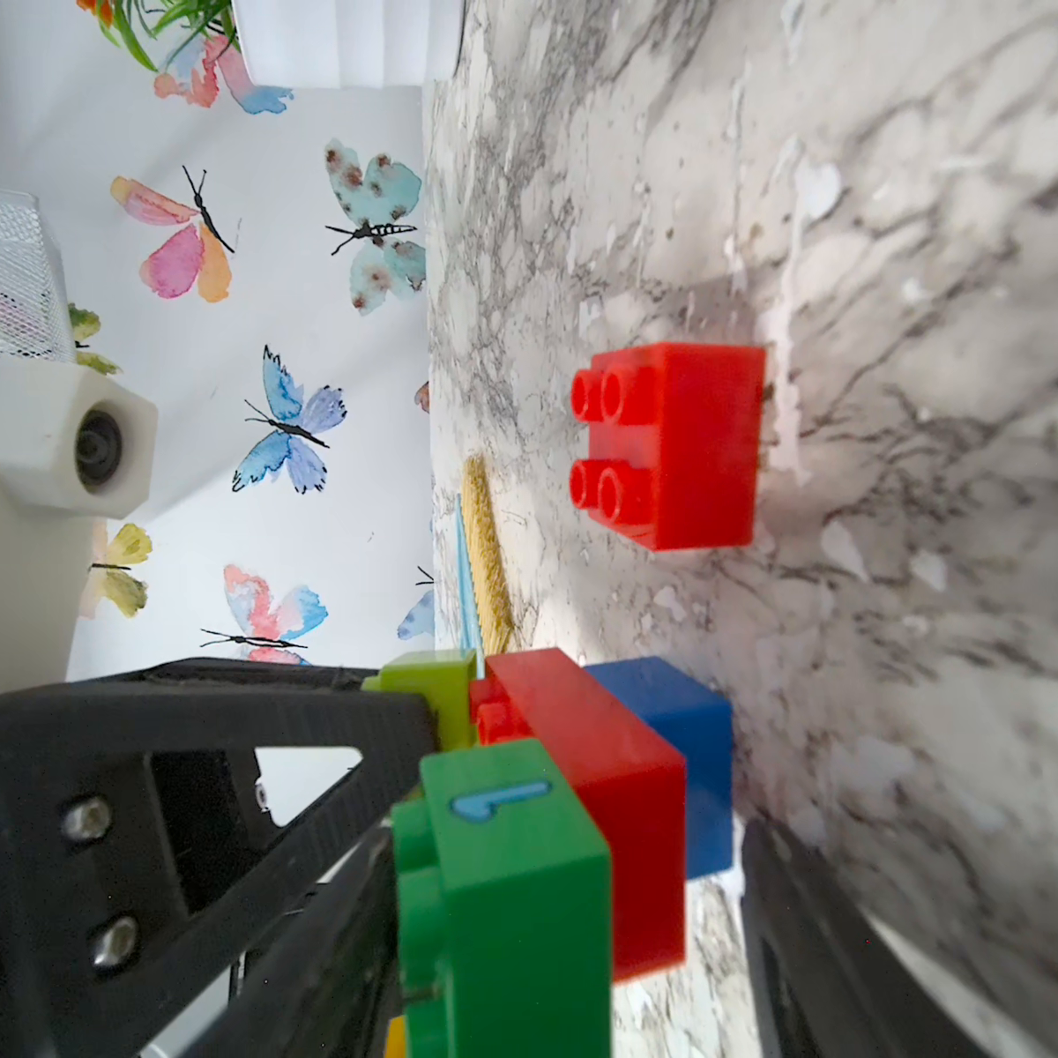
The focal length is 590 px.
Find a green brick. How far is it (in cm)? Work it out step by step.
Location: (502, 857)
Edges: (398, 904), (610, 897)
Apparent size = √((610 - 398)² + (904 - 897)²) = 212 px
Physical size ≈ 2.5 cm
Distance = focal length × physical size / apparent size = 590 × 2.5 / 212 = 7.0 cm
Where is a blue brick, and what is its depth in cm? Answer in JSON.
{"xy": [684, 711], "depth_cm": 10.9}
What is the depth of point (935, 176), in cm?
6.8
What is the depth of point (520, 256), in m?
0.241
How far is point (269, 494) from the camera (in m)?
0.630
